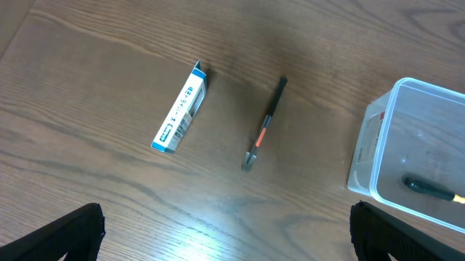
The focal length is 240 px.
The separation between the fingertips and the container at (x=410, y=143) measures 448 millimetres.
To be in line with the box at (x=175, y=126), the fingertips should slide 85 millimetres to the left.
Only counting the approach direction, the box at (x=175, y=126) is forward of the fingertip plane by 240 millimetres.
